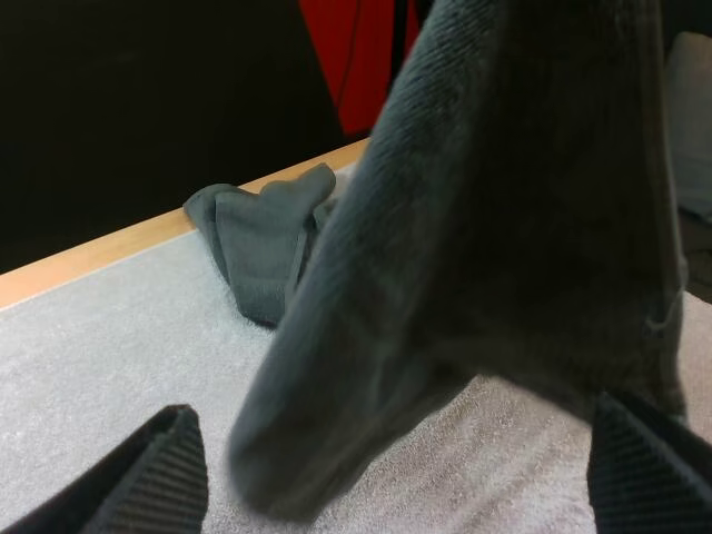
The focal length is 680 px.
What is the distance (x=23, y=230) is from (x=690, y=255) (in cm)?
109.7

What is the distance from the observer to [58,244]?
1145 millimetres

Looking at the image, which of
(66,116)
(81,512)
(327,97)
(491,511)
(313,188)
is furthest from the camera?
(327,97)

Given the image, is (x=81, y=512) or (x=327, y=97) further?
(x=327, y=97)

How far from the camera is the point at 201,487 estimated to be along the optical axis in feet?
0.332

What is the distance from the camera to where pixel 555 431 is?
1.774 feet

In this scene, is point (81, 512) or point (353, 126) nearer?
point (81, 512)

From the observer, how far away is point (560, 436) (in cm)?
53.7

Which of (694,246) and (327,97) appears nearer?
(694,246)

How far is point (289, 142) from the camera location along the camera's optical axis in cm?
147.1

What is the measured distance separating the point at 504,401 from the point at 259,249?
0.887 ft

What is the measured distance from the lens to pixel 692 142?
122.5 centimetres

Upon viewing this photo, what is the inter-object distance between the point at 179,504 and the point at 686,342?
62.9cm

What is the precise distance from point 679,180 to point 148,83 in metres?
0.965

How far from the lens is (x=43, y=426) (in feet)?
1.710

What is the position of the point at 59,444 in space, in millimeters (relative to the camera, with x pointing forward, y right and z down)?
(508, -231, 123)

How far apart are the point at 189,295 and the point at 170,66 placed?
0.667m

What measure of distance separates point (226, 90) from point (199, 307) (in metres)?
0.760

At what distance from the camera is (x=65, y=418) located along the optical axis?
528 mm

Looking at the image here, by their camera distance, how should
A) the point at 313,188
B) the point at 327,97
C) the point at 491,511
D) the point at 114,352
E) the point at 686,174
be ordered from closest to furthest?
the point at 491,511, the point at 114,352, the point at 313,188, the point at 686,174, the point at 327,97

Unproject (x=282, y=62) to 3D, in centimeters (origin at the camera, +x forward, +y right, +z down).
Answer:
(137.5, -17.9, -43.7)

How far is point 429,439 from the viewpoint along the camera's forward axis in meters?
0.527

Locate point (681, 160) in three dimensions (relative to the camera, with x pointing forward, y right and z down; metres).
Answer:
(1.253, 0.570, -0.218)
